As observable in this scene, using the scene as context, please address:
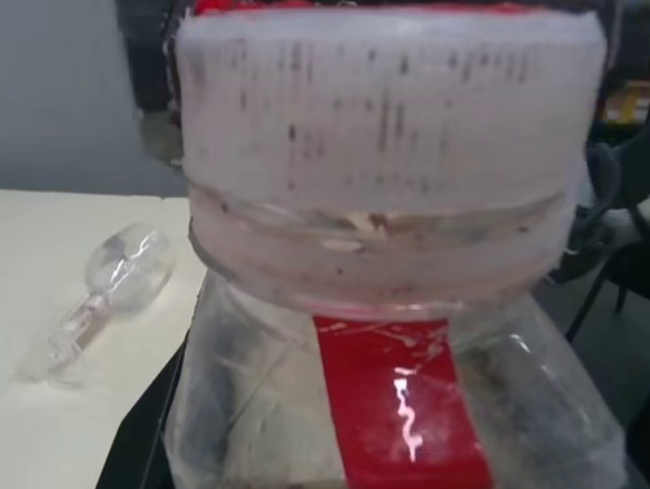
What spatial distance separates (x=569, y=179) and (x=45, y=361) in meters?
0.40

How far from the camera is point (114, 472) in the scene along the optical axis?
0.06m

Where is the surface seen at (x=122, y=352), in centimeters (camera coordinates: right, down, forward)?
(-15.5, 8.3, 37.9)

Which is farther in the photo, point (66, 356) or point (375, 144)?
point (66, 356)

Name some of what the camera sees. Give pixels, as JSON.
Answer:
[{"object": "red label strip", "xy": [402, 459]}, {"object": "wine glass", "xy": [102, 294]}]

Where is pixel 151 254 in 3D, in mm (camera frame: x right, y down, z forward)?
(-167, 9, 484)

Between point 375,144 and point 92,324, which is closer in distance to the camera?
point 375,144

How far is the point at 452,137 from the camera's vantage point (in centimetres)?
6.2

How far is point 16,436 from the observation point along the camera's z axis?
31.6 cm

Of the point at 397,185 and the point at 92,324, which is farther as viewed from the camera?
the point at 92,324

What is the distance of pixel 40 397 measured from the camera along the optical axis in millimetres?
342

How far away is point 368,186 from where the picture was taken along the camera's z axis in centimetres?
6.5

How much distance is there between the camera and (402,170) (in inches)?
2.50

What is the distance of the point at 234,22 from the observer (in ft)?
0.21

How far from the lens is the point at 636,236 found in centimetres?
28.0
